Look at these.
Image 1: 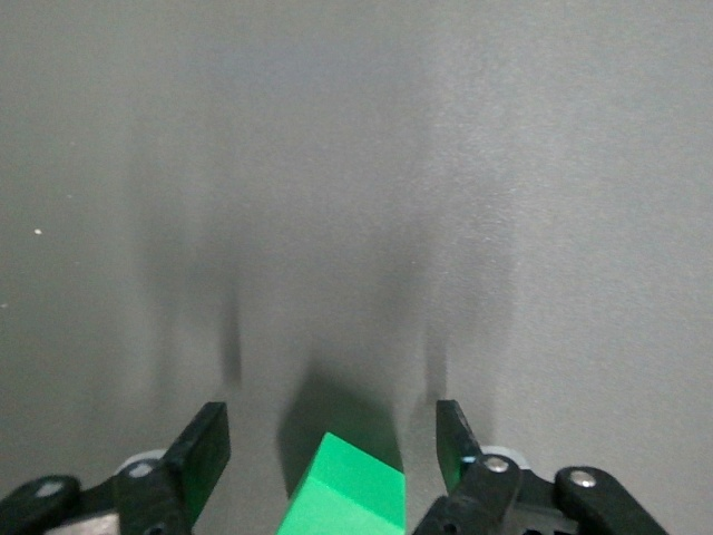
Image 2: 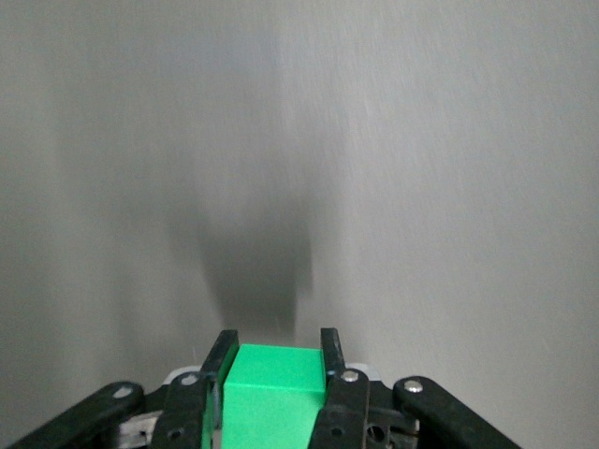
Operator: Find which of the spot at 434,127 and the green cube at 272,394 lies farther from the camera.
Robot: spot at 434,127
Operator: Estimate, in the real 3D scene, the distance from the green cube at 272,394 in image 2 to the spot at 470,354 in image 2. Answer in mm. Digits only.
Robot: 127
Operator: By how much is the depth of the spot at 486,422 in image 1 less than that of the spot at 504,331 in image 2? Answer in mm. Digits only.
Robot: 30
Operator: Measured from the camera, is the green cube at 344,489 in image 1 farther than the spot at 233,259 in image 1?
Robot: Nope
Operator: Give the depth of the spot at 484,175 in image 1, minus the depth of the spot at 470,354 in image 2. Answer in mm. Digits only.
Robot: -36
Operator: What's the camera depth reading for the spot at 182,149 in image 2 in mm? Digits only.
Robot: 178
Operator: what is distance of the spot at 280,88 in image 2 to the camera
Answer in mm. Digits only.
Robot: 175
